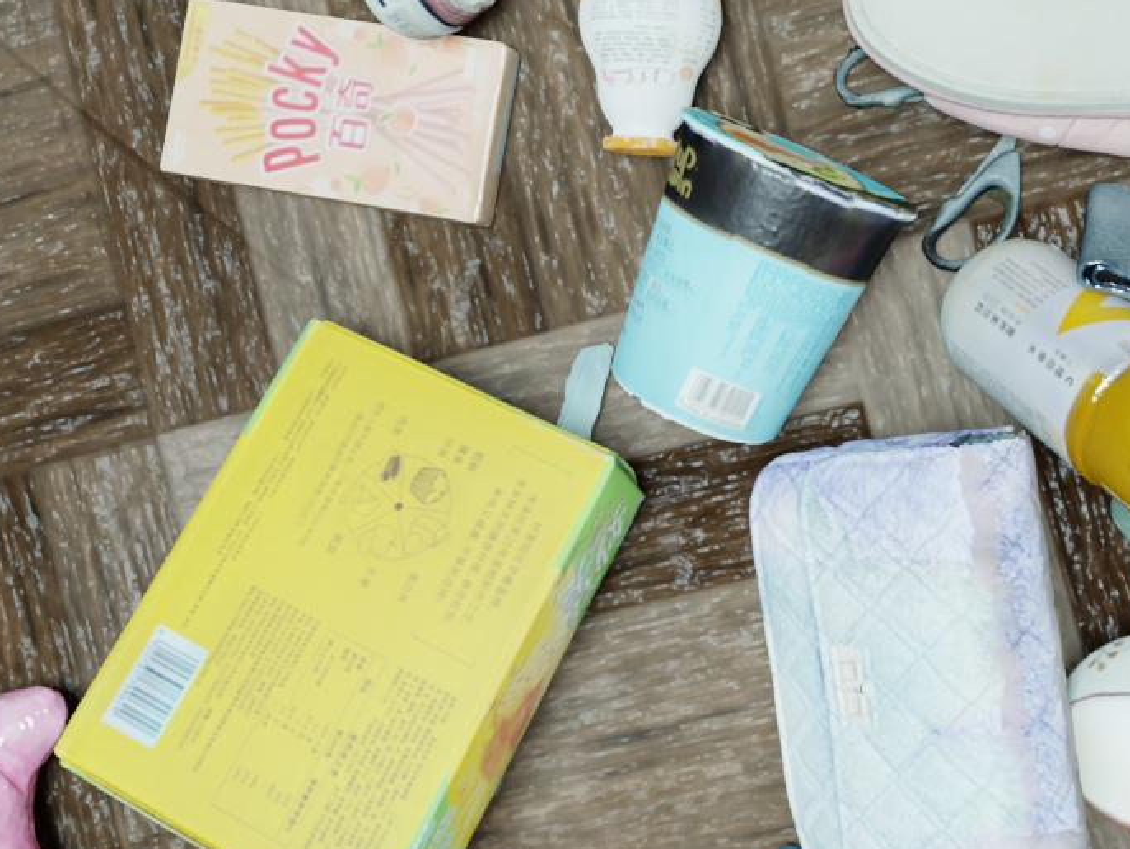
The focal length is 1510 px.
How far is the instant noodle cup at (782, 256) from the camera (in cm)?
65.1
